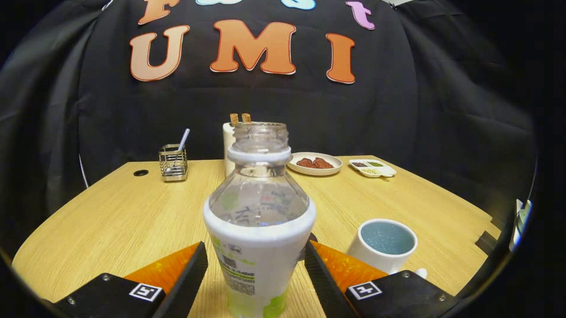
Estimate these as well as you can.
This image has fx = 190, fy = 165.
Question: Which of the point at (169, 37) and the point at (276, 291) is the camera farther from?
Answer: the point at (169, 37)

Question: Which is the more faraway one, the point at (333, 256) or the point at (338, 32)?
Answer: the point at (338, 32)

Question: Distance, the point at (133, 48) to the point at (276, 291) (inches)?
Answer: 37.8 inches

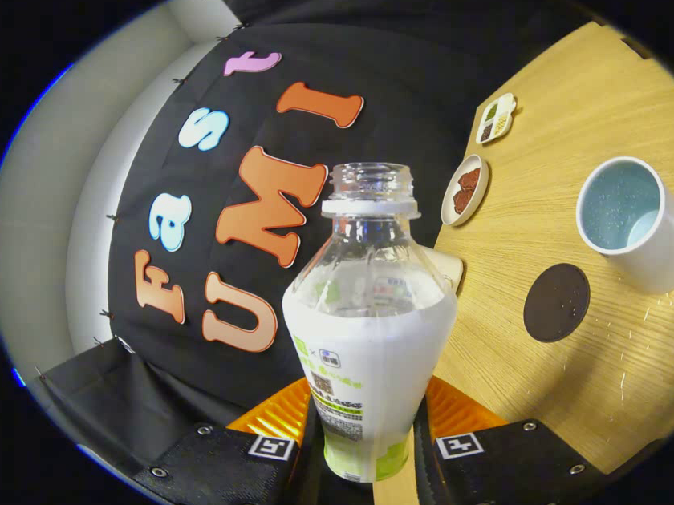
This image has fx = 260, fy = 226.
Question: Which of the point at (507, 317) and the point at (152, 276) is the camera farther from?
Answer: the point at (152, 276)

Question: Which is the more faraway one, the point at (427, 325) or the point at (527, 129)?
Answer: the point at (527, 129)

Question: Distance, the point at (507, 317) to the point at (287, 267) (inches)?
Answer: 23.4 inches

